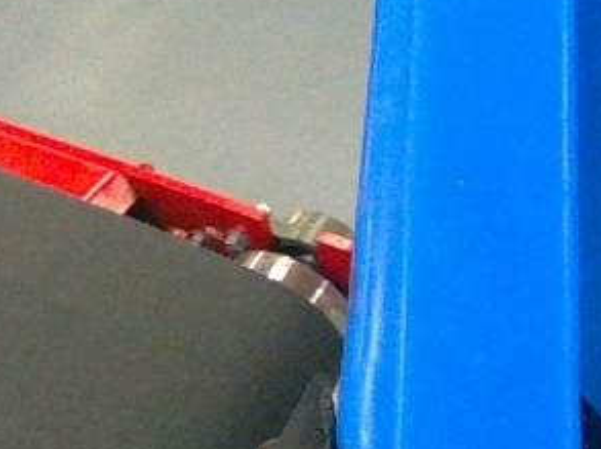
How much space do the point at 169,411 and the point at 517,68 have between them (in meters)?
0.320

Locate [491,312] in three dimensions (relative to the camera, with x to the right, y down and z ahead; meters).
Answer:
(0.016, 0.007, 0.068)

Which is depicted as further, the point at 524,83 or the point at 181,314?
the point at 181,314

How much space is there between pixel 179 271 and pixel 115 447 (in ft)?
0.337

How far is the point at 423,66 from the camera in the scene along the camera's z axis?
76 mm

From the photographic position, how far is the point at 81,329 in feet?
1.326

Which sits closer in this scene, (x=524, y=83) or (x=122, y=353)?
(x=524, y=83)

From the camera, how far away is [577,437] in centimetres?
6.7

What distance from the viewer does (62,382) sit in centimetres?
38.3

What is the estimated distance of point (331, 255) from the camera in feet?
1.647

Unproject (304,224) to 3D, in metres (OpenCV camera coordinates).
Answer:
(0.003, 0.000, 0.523)

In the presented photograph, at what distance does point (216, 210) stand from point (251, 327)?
5.80 inches

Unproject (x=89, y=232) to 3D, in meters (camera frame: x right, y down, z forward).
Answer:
(-0.113, 0.004, 0.453)

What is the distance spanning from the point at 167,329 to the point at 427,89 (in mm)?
340

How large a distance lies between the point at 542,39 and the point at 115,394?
33.3 cm

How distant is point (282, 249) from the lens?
20.89 inches

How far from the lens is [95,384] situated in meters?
0.382

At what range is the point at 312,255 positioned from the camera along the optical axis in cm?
51.8

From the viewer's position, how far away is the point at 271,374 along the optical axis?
38.3 centimetres
